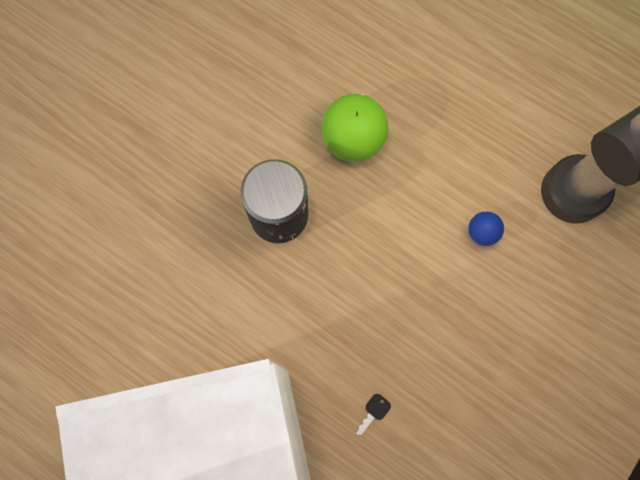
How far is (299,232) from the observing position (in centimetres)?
79.7

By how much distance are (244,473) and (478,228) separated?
16.92 inches

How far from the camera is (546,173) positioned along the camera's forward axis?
826 millimetres

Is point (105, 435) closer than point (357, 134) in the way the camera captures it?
Yes

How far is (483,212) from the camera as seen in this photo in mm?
788

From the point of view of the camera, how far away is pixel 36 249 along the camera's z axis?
0.806m

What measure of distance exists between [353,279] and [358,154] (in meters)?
0.153

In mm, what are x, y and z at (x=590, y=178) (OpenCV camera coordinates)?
(304, -69, 727)

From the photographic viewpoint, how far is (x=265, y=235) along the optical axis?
77.5 cm

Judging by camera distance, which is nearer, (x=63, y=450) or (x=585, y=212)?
(x=63, y=450)

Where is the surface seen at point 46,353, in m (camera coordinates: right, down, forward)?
(-0.329, 0.136, 0.779)

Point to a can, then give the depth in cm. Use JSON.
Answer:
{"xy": [275, 200], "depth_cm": 70.9}

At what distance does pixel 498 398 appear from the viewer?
772 millimetres

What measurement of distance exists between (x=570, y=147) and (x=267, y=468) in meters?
0.589

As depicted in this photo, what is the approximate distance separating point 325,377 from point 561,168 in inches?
15.20

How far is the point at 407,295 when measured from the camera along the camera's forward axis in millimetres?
798

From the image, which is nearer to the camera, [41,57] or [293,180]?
[293,180]

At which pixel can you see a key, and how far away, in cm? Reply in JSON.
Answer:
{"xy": [375, 411], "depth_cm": 76.4}

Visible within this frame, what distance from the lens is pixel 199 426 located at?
19.17 inches
